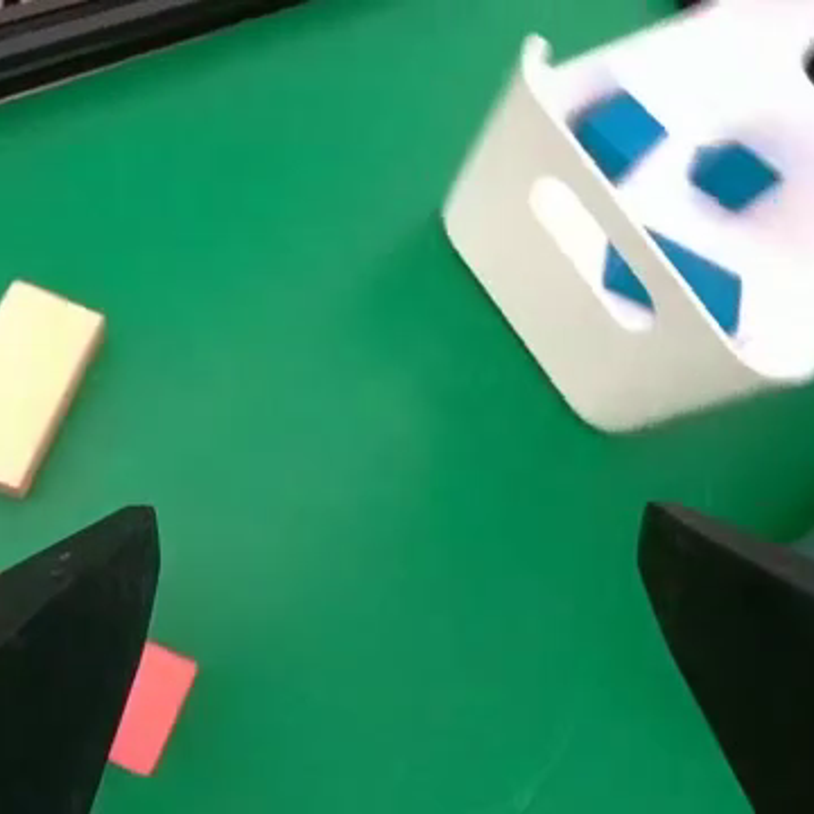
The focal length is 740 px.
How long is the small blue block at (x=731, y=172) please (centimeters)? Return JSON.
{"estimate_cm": 4}
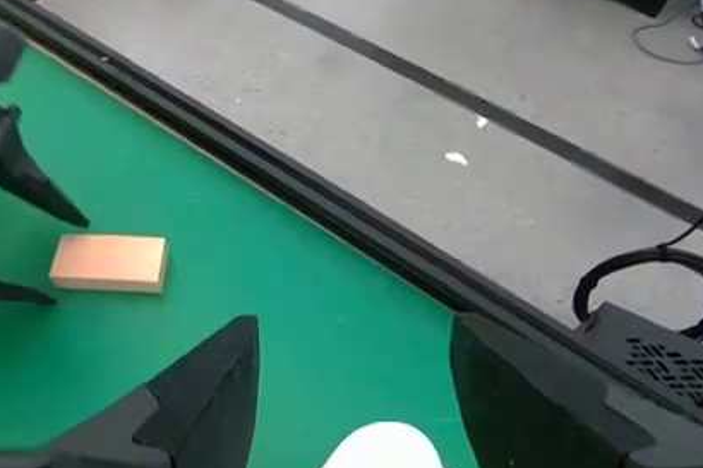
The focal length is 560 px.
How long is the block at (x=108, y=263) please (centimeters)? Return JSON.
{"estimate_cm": 6}
